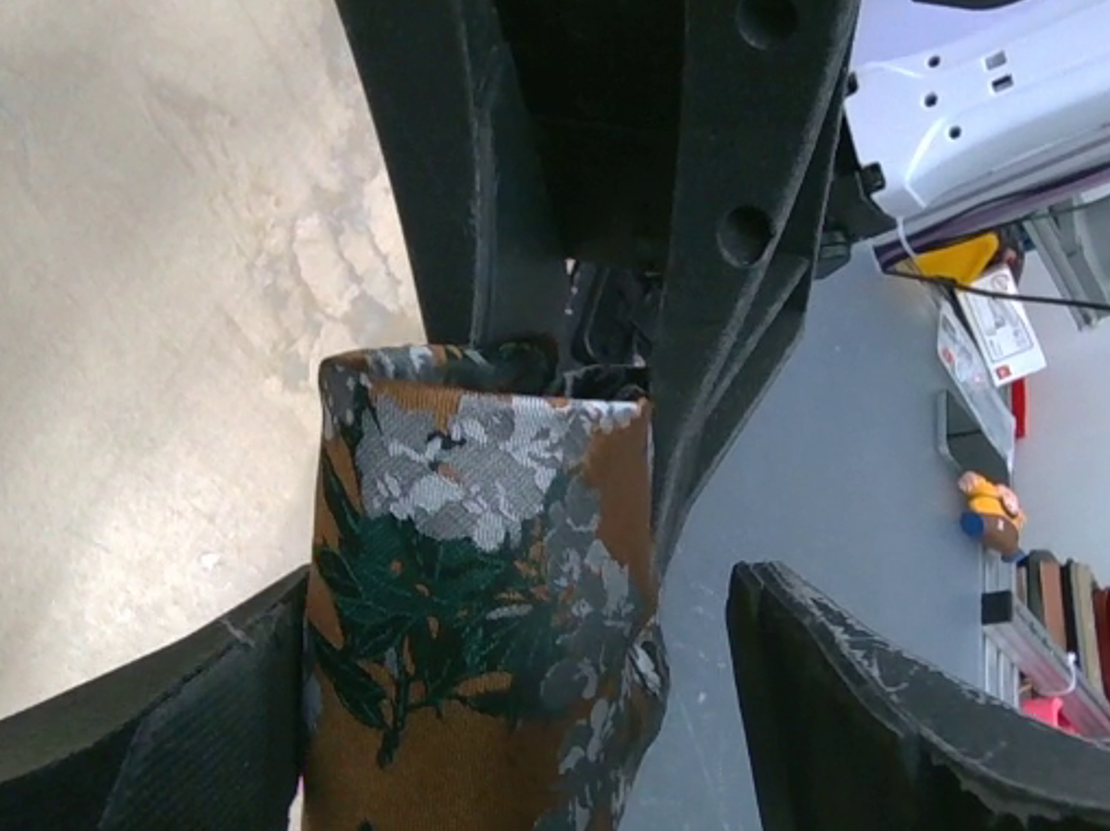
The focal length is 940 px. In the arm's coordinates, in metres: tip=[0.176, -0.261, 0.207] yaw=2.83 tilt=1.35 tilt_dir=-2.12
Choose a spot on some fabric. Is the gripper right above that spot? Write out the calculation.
Fabric: at (483, 694)
Going straight down, the gripper lands at: (547, 584)
Gap right in the image ≈ -0.025 m
Gap up in the image ≈ -0.021 m
Image right, in the arm's axes = (cos(yaw), sin(yaw)) = (cos(2.83), sin(2.83)) = (-0.952, 0.307)
Image up, in the arm's axes = (-sin(yaw), cos(yaw)) = (-0.307, -0.952)
Move = gap right × image right + gap up × image up = -0.025 × (-0.952, 0.307) + (-0.021) × (-0.307, -0.952) = (0.030, 0.012) m
Target = tip + move = (0.176, -0.261) + (0.030, 0.012) = (0.206, -0.249) m
Length of the move = √(0.030² + 0.012²) = 0.032 m
Lined up (within 0.02 m)? 0.032 ≥ 0.02, so no
